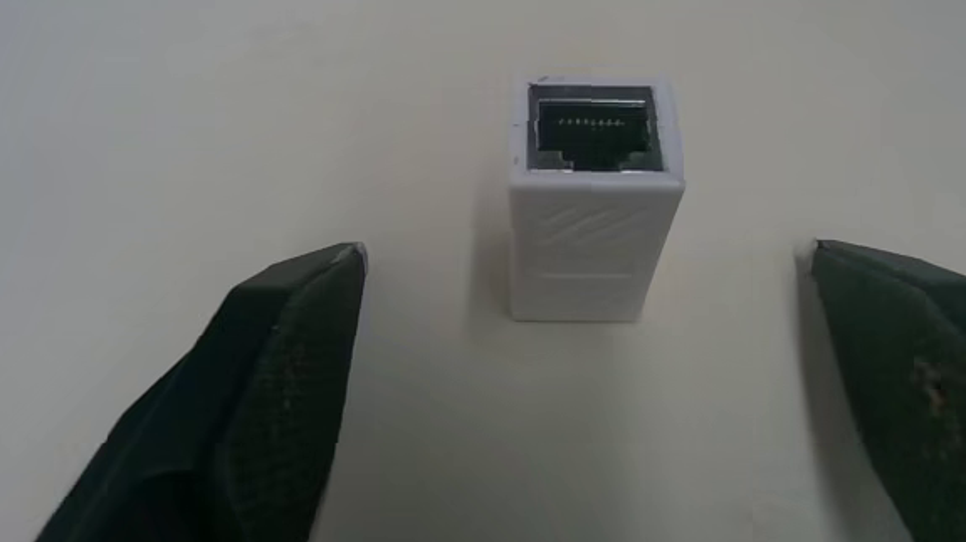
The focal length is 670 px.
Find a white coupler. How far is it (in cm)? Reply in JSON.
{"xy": [595, 200], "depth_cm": 7.9}
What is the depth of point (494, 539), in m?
0.084
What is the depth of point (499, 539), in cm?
8.4
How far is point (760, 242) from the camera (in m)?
0.109
